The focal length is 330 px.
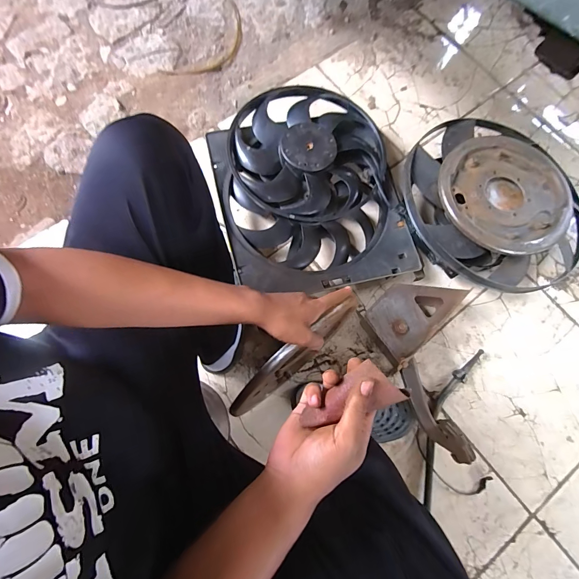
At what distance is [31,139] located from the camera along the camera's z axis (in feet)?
2.834

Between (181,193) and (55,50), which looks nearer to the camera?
(181,193)

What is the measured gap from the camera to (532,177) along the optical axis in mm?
743

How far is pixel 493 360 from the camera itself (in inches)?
29.81

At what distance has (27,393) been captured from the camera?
0.267 meters

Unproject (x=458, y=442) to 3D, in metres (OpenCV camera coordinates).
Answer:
(0.317, 0.288, 0.608)

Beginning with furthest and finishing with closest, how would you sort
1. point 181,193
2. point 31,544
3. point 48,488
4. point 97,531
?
point 181,193 > point 97,531 > point 48,488 > point 31,544

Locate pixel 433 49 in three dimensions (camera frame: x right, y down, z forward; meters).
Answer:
(0.421, -0.698, 0.967)

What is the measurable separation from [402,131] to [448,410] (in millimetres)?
729

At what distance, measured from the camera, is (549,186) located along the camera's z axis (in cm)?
73.6

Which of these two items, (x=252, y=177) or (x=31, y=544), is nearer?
(x=31, y=544)

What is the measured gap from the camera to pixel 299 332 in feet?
1.434

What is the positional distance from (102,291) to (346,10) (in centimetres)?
113.6

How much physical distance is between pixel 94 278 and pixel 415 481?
0.717m

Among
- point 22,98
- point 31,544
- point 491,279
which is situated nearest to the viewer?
point 31,544

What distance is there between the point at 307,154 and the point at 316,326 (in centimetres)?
46.9

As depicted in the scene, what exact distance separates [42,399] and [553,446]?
3.022 ft

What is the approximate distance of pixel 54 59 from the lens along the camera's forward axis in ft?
3.053

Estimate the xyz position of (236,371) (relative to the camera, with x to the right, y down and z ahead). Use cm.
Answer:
(-12.0, 18.7, 74.9)

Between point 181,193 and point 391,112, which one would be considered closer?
point 181,193

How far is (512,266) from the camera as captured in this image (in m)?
0.708

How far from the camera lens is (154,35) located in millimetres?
990

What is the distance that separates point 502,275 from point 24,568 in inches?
32.45
